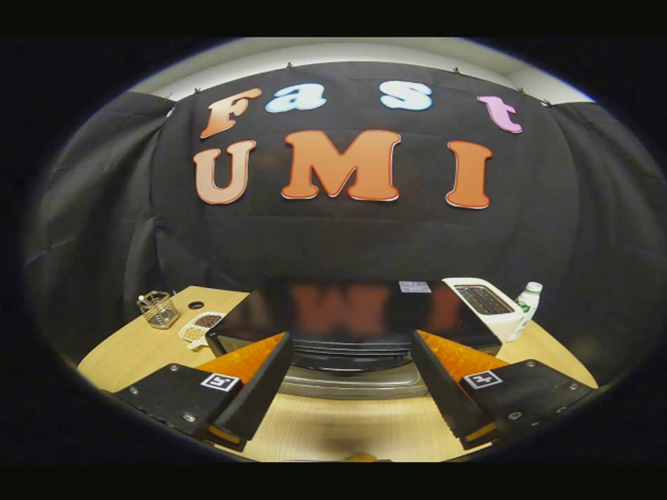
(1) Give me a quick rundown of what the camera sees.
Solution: Fisheye view of a light wood table with a large dark glossy box-like object in the middle and a few small items on either side. Black curtain behind it carries big colourful letters. Two gripper fingers with orange and black parts and square markers reach in from the bottom.
(2) Give me the range from the camera to the point at (353, 326). Answer in m. Return JSON.
Solution: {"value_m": 0.266}
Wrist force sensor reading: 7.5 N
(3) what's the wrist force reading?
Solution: 7.5 N
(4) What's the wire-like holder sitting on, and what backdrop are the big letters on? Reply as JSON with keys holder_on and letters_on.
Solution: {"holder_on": "wooden table", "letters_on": "black curtain"}
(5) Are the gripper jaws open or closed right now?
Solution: The gripper jaws are open.
